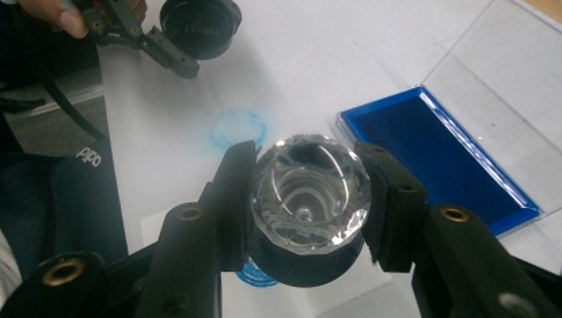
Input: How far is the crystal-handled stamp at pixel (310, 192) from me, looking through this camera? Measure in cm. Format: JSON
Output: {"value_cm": 8.4}
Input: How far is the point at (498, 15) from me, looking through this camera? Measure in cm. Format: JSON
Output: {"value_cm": 34.9}
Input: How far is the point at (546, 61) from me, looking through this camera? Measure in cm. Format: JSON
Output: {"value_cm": 30.5}
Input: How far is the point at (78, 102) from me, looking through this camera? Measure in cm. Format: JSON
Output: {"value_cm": 107.5}
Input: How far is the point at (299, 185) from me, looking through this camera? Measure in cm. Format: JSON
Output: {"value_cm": 8.5}
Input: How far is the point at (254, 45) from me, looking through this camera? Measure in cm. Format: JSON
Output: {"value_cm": 32.0}
